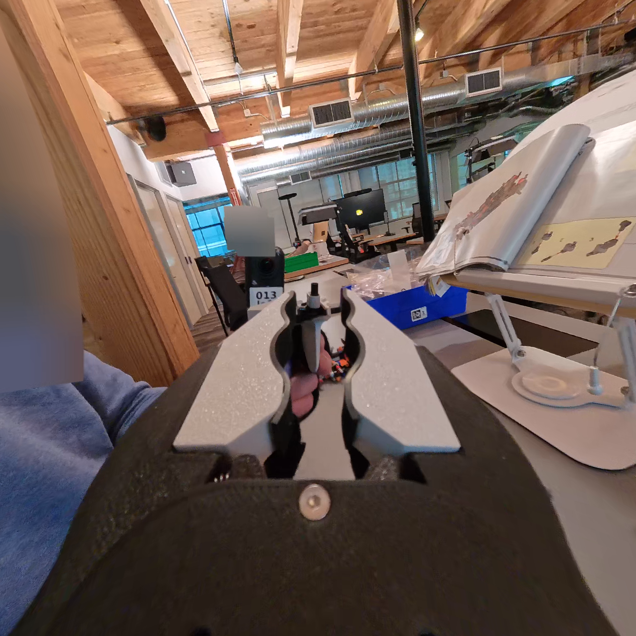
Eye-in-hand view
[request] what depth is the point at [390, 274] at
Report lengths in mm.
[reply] It's 700 millimetres away.
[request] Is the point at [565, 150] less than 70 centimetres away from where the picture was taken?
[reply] Yes
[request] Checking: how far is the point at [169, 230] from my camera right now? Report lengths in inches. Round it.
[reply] Its depth is about 194 inches.
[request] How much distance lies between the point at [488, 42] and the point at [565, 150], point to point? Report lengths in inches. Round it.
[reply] Estimated: 250 inches.
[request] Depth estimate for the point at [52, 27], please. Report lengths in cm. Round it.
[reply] I'd say 60 centimetres.
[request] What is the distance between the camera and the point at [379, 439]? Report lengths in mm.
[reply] I'd estimate 67 millimetres.
